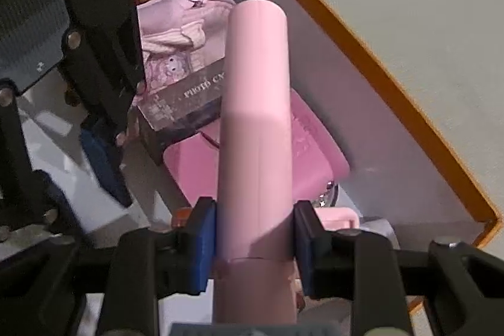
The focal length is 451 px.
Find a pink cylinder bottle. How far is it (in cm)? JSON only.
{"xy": [255, 120], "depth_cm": 13.7}
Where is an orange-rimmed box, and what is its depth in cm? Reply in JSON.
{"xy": [384, 96], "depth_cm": 20.6}
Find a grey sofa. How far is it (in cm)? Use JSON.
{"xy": [475, 59], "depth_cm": 39.6}
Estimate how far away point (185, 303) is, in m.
0.22
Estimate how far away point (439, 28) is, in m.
0.41
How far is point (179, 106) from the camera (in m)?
0.23
